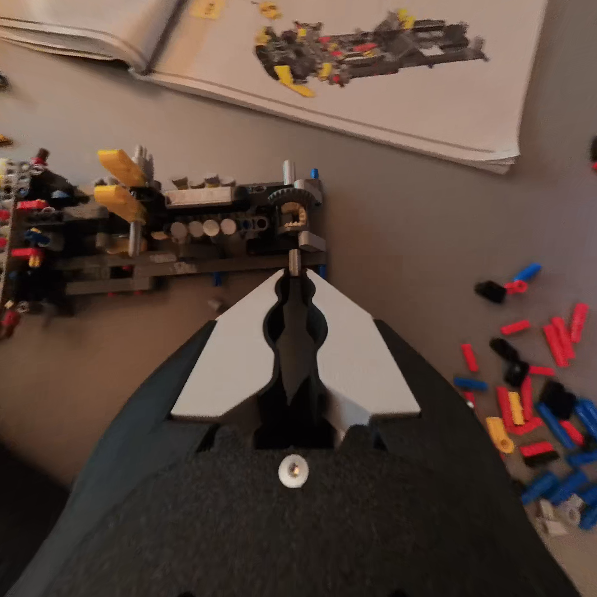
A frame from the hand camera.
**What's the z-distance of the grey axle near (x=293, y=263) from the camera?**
143 millimetres

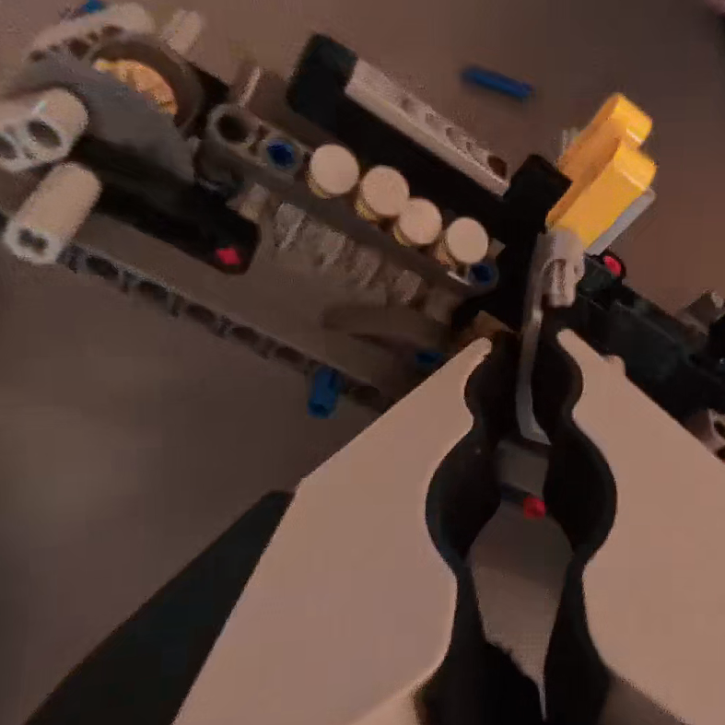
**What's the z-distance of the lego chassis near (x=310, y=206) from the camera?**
131 millimetres

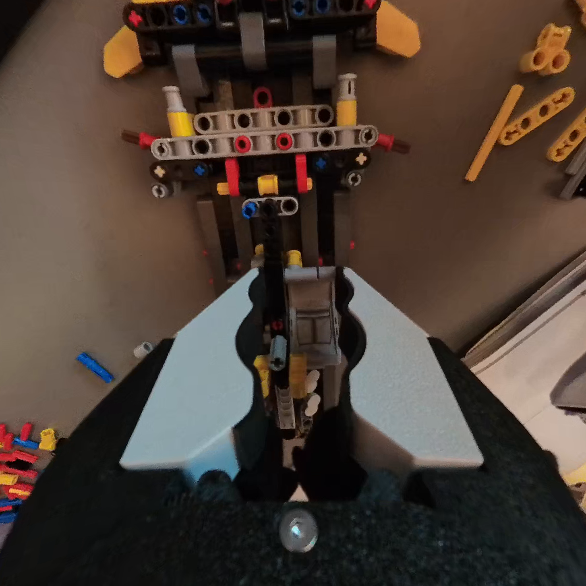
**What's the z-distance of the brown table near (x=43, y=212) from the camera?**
169 millimetres

